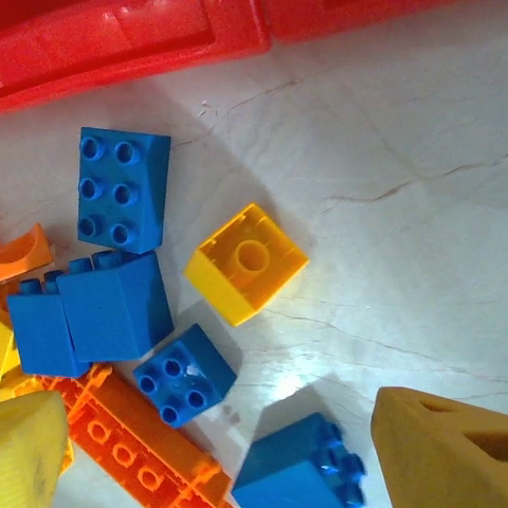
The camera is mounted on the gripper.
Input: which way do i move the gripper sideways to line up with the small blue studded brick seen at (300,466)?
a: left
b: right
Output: b
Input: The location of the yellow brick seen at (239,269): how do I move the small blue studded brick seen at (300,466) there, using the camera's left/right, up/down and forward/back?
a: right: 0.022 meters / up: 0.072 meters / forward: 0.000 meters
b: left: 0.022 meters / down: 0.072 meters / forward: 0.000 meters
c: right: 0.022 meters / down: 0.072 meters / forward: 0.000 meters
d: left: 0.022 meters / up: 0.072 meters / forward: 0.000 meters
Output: d
